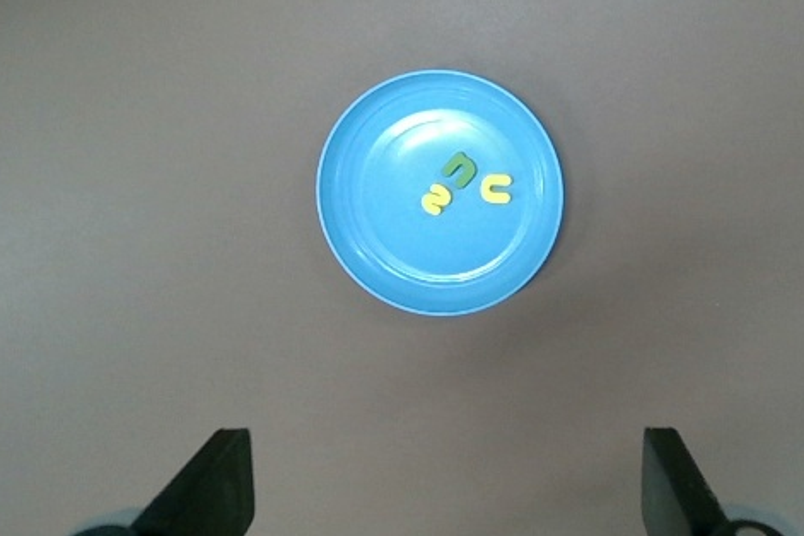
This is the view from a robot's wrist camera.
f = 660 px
- Judging by the image, how wide do you think the blue plate is?
- 19.6 centimetres
- What's the distance from my viewpoint to the blue plate?
- 53.8 centimetres
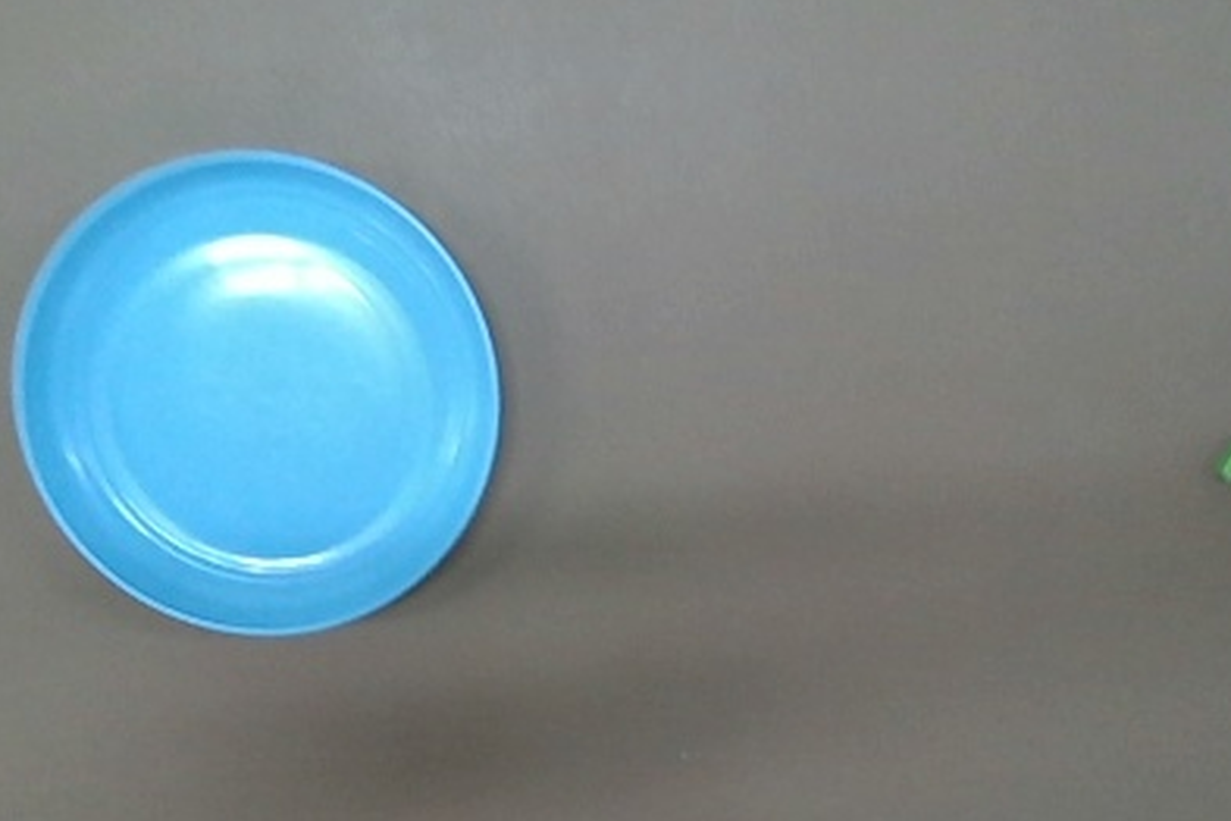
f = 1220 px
- What's the distance from my viewpoint to the blue plate?
- 50.8 centimetres
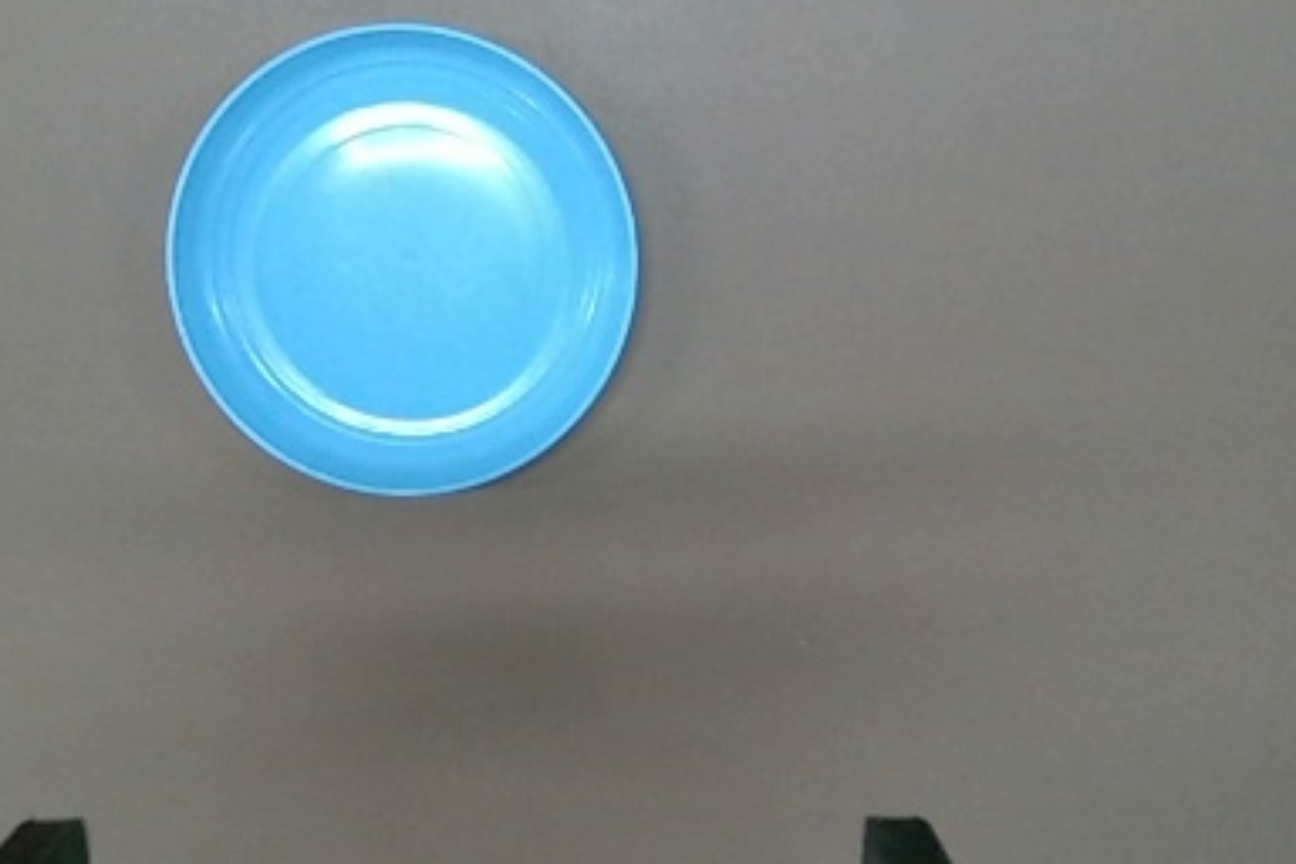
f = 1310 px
- What's the distance from my viewpoint to the blue plate?
- 56.1 centimetres
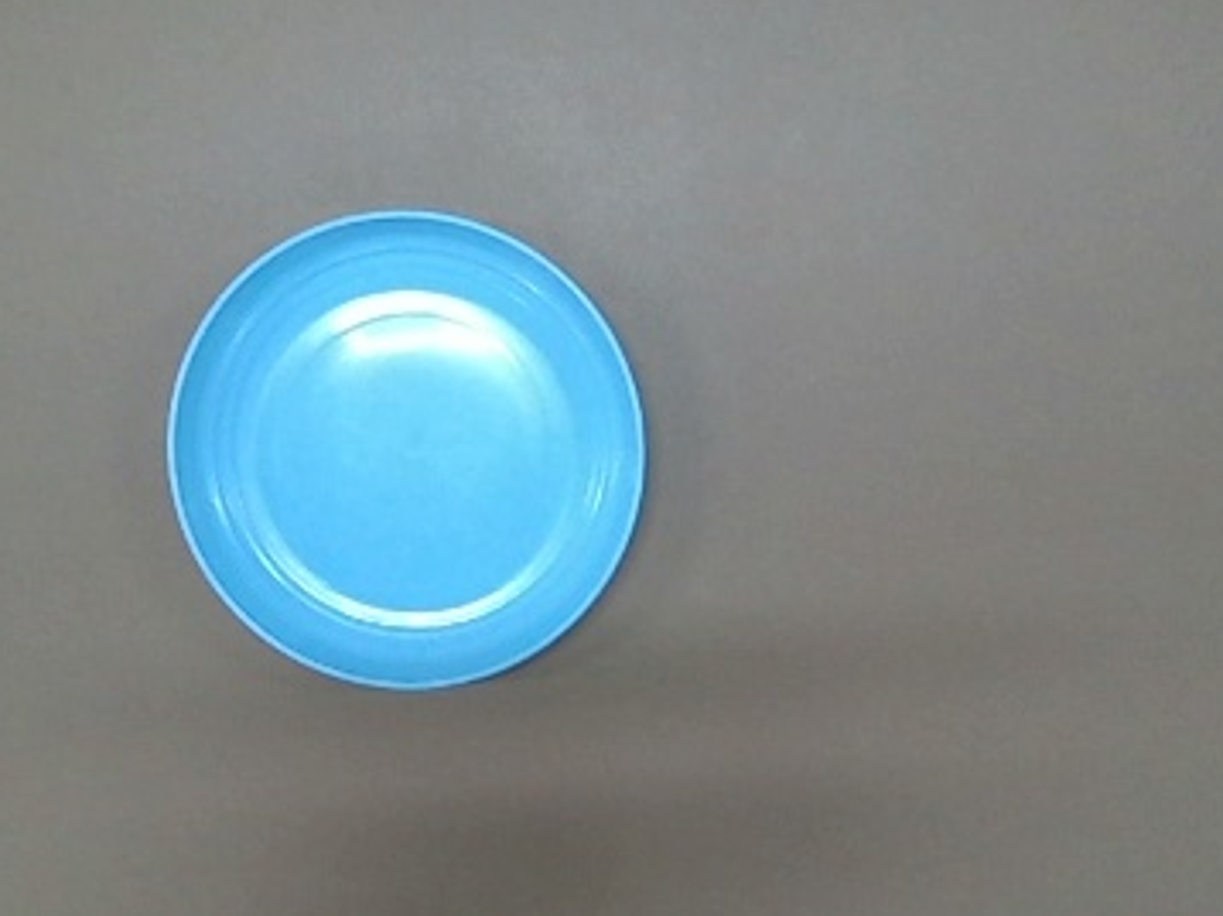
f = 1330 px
- What's the distance from my viewpoint to the blue plate?
- 56.1 centimetres
